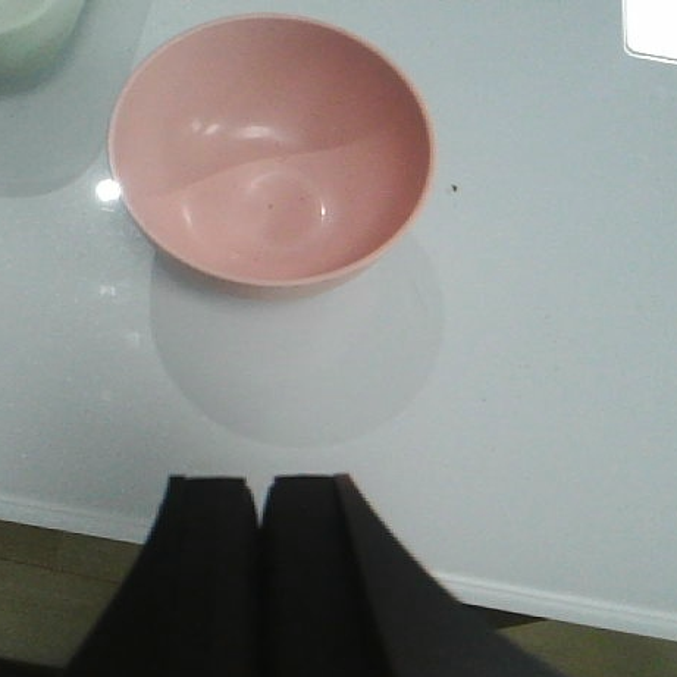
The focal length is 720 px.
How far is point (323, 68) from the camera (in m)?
0.349
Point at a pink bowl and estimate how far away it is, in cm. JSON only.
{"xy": [272, 150], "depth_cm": 35.5}
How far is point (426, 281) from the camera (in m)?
0.344
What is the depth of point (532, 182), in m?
0.366
